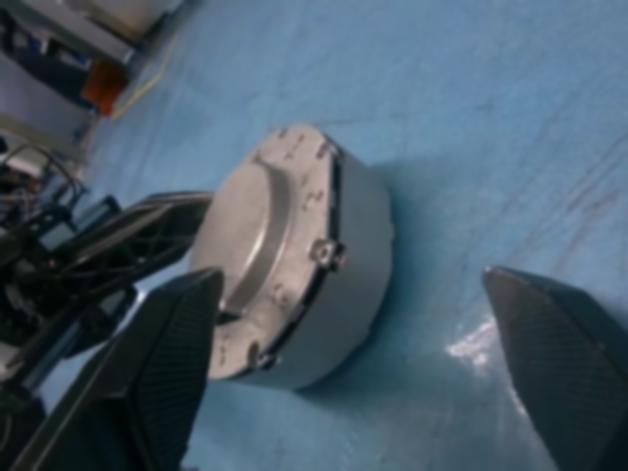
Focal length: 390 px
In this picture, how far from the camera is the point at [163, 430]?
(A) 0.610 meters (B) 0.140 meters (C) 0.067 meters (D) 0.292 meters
(C)
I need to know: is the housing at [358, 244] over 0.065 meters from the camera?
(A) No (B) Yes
(B)
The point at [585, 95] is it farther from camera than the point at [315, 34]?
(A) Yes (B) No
(B)
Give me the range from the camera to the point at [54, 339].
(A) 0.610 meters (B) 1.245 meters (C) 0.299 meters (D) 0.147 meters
(D)
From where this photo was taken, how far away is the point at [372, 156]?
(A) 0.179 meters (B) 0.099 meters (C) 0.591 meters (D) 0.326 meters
(A)
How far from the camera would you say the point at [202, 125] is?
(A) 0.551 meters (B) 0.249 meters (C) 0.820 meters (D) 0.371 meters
(D)
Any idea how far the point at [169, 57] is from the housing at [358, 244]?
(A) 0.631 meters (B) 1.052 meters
(A)
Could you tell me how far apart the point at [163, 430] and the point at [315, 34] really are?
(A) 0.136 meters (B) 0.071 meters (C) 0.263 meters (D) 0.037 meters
(C)
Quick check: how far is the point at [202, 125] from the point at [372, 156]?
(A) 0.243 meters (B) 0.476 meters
(A)
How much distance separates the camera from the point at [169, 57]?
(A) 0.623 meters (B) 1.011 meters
(A)
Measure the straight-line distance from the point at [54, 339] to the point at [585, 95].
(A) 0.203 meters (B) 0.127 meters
(A)
